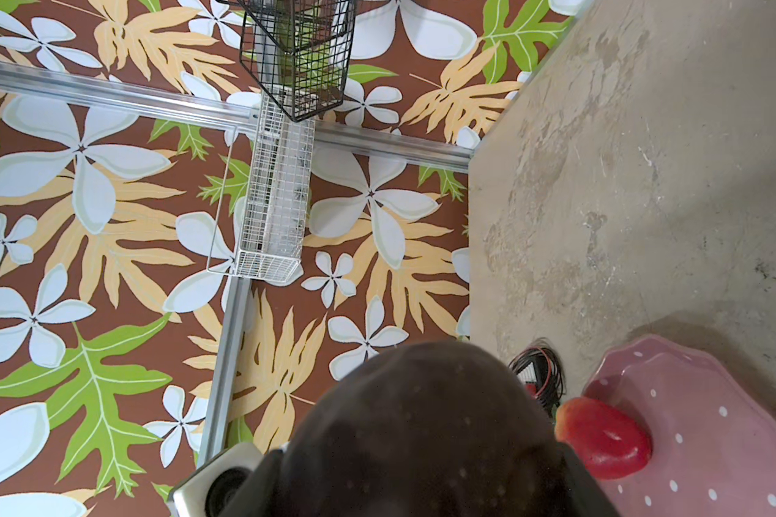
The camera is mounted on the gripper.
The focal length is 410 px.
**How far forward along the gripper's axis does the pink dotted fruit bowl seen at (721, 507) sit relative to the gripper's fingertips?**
The pink dotted fruit bowl seen at (721, 507): 10.6 centimetres.

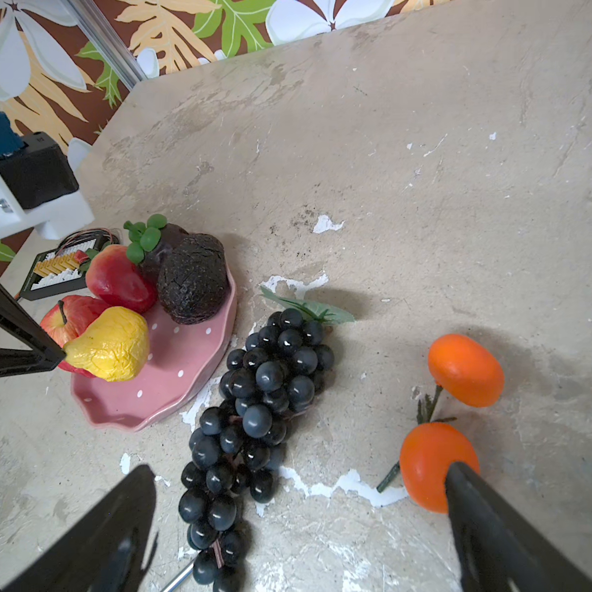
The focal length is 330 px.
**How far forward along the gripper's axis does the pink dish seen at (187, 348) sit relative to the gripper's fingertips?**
The pink dish seen at (187, 348): 19.6 centimetres.

